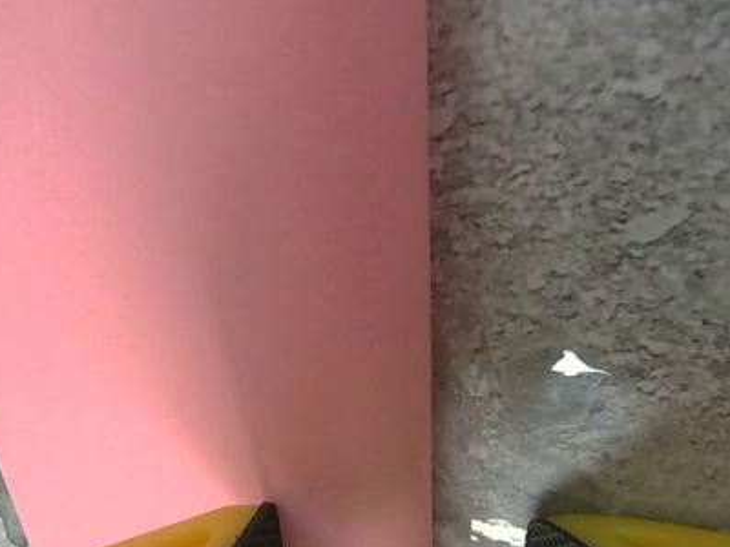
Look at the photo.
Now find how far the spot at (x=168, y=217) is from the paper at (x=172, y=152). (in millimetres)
The distance is about 9 millimetres.
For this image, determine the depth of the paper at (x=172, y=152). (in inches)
Approximately 3.3 inches.
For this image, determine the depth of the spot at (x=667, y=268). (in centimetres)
6.6 centimetres or so.
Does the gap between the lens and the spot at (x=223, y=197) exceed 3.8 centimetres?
Yes.
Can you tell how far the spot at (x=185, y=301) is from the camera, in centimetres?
9.4 centimetres or so.
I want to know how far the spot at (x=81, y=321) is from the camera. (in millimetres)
Roughly 106 millimetres.
